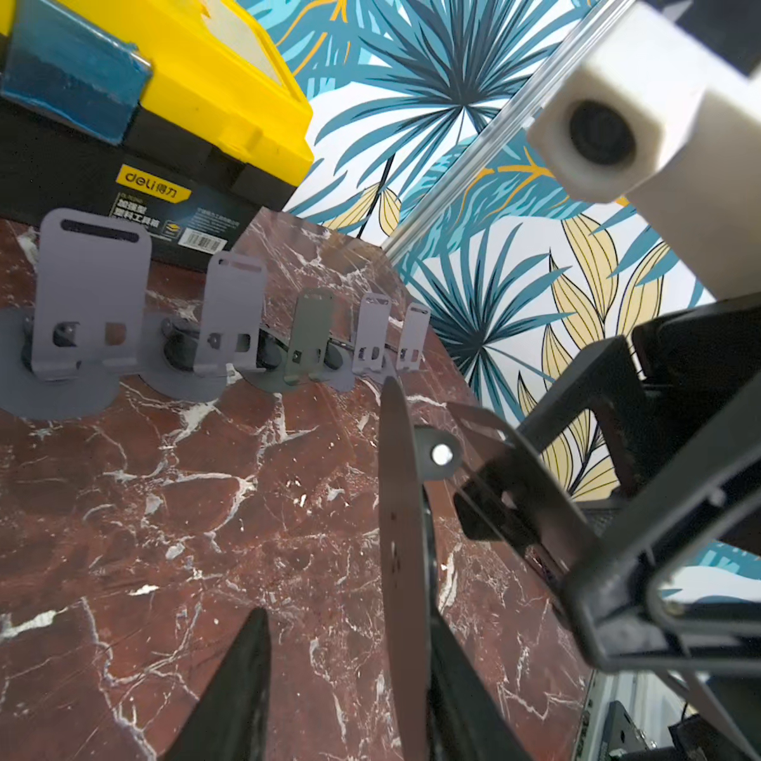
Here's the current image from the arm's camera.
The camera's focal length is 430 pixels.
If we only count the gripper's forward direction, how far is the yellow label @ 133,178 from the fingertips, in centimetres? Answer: 28.8 centimetres
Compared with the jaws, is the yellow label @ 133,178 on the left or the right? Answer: left
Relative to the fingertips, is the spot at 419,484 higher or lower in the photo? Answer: higher
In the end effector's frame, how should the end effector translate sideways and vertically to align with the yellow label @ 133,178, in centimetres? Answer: left: 15.6 centimetres, up: 6.9 centimetres
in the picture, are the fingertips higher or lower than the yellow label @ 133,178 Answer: lower
